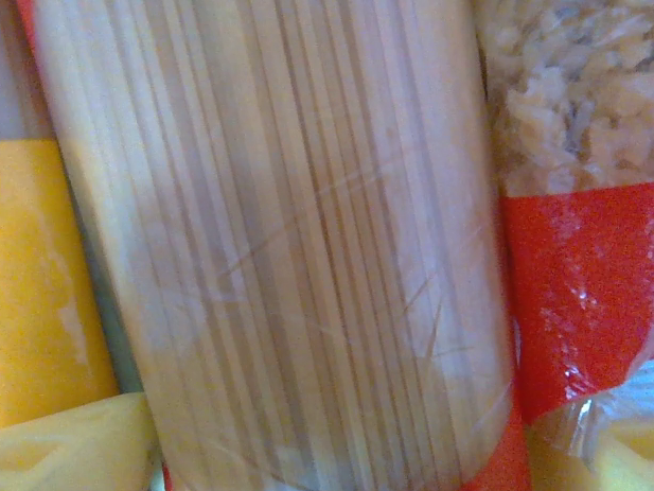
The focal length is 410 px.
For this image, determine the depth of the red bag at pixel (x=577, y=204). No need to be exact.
Close to 67 mm.
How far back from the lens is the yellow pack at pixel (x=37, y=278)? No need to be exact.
Roughly 77 mm.
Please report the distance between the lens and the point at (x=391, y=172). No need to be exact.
Roughly 65 mm from the viewpoint.
